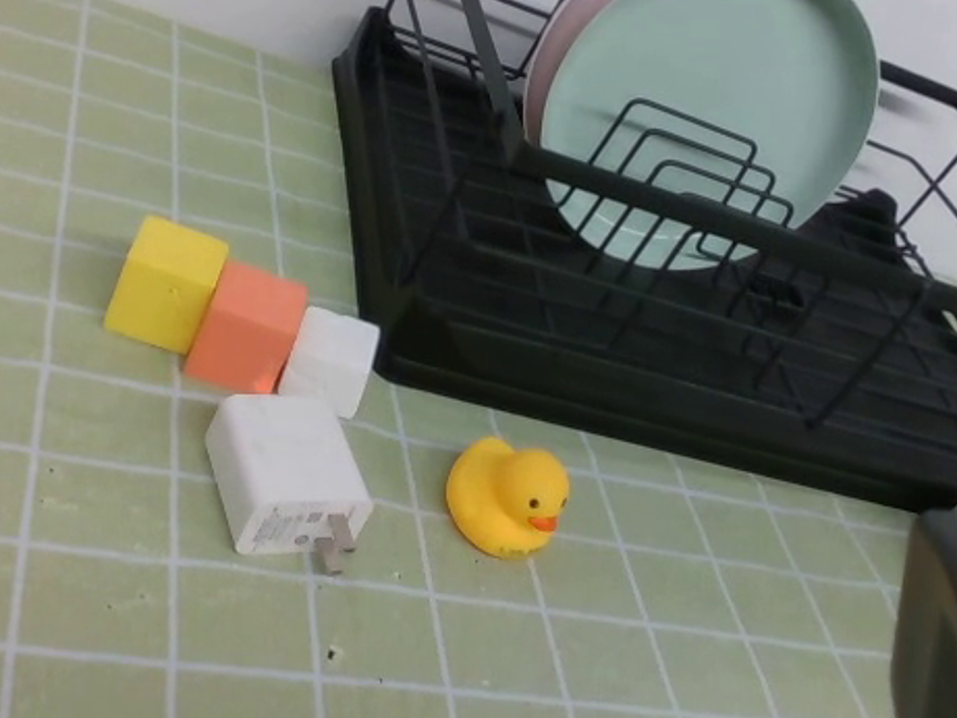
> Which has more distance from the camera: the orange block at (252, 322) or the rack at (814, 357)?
The rack.
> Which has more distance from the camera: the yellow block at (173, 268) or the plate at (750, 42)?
The plate.
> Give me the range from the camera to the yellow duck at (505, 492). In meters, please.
0.489 m.
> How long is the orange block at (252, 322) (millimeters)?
48 mm.
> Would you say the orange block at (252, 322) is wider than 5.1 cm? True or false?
False.
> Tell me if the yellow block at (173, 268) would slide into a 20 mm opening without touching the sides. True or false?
False.
